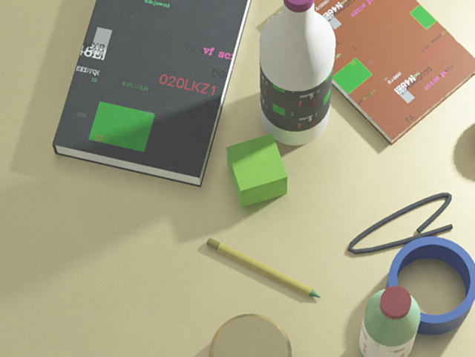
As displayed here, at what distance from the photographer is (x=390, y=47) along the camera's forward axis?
1861 millimetres

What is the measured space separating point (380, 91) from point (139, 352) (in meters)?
0.388

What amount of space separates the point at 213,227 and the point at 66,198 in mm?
164

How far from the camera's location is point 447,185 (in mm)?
1822

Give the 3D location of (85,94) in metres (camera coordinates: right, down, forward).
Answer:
(-0.166, -0.092, 1.835)

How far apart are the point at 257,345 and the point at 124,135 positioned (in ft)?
0.902

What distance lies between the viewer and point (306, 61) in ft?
5.425

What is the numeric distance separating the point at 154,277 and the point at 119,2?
1.033 feet

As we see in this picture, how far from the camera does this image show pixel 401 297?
5.267ft

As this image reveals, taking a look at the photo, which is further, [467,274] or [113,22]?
[113,22]

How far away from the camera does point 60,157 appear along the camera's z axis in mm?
1842

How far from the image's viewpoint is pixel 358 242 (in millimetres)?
1802

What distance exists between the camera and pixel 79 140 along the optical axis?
181.6 centimetres

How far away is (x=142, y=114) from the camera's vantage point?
182.5 cm

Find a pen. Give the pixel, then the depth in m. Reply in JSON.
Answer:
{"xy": [261, 268], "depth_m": 1.784}

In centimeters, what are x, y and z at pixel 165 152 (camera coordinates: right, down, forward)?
(-7.7, -2.8, 181.0)

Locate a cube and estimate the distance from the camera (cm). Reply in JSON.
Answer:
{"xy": [257, 169], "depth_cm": 177.7}
